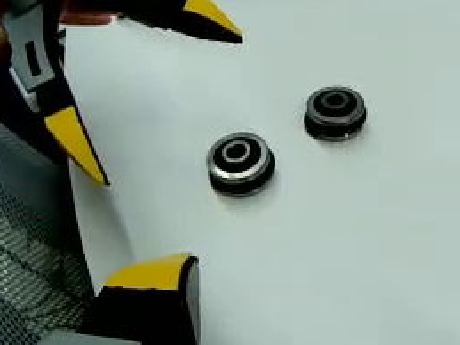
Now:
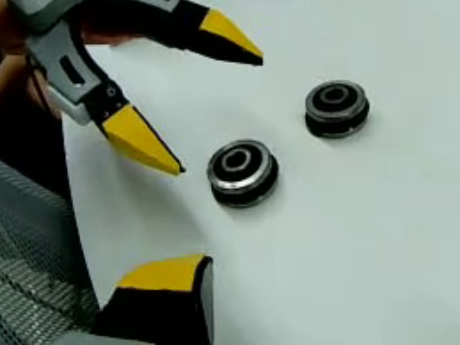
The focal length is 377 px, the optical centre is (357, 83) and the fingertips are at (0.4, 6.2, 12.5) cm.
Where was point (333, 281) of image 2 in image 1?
[319, 280]
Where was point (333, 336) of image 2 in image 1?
[315, 335]
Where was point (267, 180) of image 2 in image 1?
[264, 175]
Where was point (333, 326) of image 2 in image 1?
[316, 324]
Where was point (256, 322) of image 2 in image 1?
[244, 314]
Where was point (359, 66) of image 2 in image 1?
[361, 73]
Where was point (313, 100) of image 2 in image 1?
[314, 103]
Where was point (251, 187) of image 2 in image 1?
[248, 179]
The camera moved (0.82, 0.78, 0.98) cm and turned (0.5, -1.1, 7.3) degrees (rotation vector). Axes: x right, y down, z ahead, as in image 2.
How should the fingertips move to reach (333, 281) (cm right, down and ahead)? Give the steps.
Match in image 1: (319, 280)
Lens distortion: large, but it has little effect on this depth
Without the rotation = (319, 280) rotated by (-0.5, 1.1, -7.3) degrees = (352, 287)
Parallax in x = 352 - 333 = 19 px
Pixels from centre = 352 - 357 = -5 px
Depth = (focal length × move right - pixels from centre × move ahead) / parallax = (377 × 0.82 - (-5) × 0.98) / 19 = (309.14 - (-4.9)) / 19 = 314.04 / 19 = 16.5 cm
Right of the camera ≈ -1.2 cm
Down from the camera ≈ 9.7 cm
Offset = (right, down, depth) - fingertips = (-1.2, 9.7, 16.5) - (0.4, 6.2, 12.5) = (-1.6, 3.5, 4.0) cm
Would the fingertips close on that exact spot? no
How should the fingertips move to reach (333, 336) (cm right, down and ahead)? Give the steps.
Match in image 1: (315, 335)
Lens distortion: too large to triangulate
Depth ≈ 14.0 cm
Right of the camera ≈ -1.1 cm
Down from the camera ≈ 11.3 cm
Offset = (right, down, depth) - fingertips = (-1.1, 11.3, 14.0) - (0.4, 6.2, 12.5) = (-1.5, 5.1, 1.5) cm
Would the fingertips close on that exact spot? no
